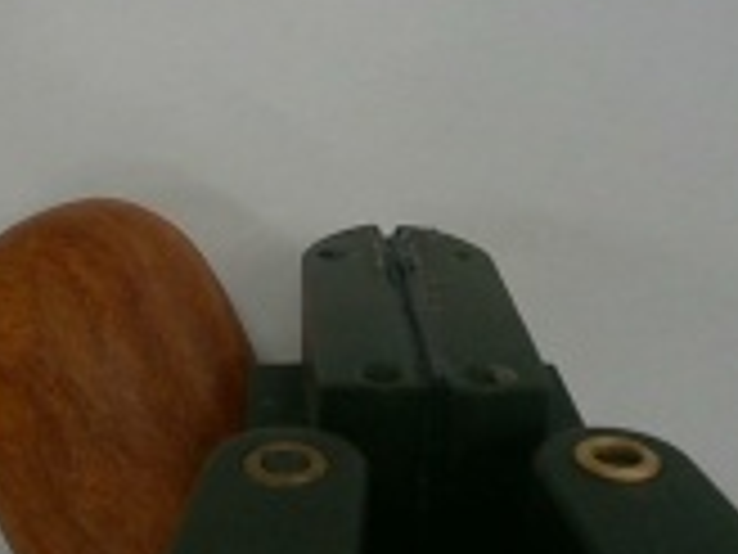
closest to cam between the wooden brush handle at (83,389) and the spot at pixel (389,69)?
the wooden brush handle at (83,389)
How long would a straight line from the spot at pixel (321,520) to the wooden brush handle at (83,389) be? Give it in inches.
1.4 inches
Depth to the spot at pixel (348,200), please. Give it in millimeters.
113 millimeters
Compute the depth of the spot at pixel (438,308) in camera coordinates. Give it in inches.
3.6 inches
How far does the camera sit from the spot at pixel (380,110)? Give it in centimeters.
11.5 centimeters
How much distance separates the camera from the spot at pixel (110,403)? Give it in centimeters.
9.5 centimeters
